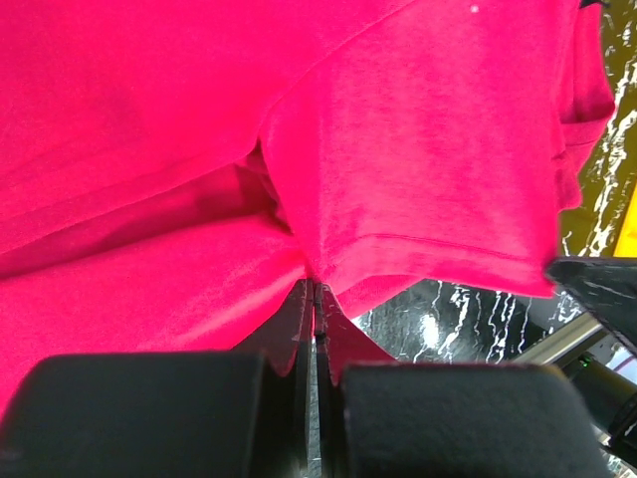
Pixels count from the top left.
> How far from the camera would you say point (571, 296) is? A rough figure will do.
21 cm, roughly.
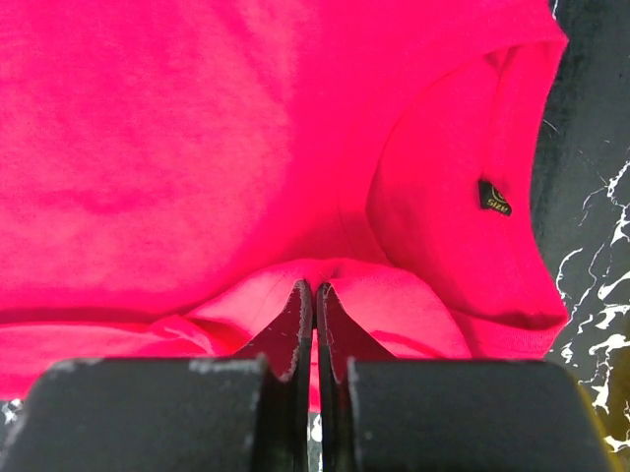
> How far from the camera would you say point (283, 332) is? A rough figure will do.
9 cm, roughly.
